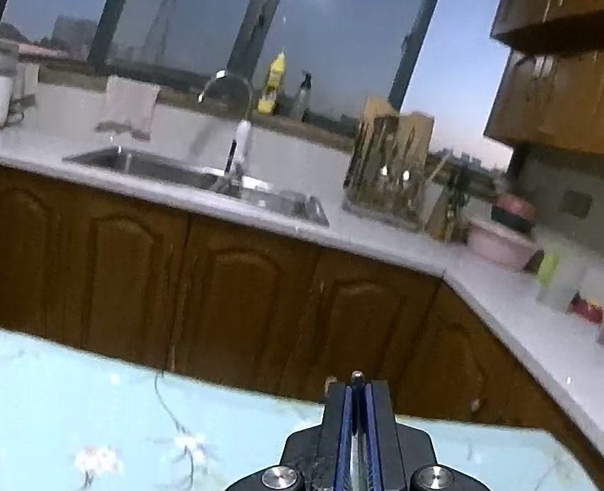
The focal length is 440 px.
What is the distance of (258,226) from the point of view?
3.738 ft

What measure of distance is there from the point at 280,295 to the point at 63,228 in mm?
651

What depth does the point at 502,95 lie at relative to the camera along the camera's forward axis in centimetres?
160.9

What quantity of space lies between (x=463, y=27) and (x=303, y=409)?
1.803 m

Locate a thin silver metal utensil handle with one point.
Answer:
(356,459)

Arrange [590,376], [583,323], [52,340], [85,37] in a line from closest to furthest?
1. [590,376]
2. [583,323]
3. [52,340]
4. [85,37]

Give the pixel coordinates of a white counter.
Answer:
[389,243]

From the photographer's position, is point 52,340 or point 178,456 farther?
point 52,340

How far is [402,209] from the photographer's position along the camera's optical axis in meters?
1.533

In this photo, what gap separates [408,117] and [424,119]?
6.7 cm

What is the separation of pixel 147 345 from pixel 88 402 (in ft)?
2.857

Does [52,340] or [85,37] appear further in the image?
[85,37]

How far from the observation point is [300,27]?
1.666 meters

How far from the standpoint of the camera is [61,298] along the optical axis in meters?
1.155

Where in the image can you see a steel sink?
(205, 172)

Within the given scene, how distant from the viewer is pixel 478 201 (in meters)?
1.630

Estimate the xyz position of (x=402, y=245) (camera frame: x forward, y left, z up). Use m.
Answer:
(1.318, -0.305, 0.001)

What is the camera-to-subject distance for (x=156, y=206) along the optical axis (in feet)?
3.634

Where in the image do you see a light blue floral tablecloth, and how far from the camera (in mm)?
[42,455], 300 mm

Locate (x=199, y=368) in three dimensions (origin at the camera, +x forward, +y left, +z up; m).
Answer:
(1.239, 0.311, -0.357)

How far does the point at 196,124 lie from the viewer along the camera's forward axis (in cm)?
158.0
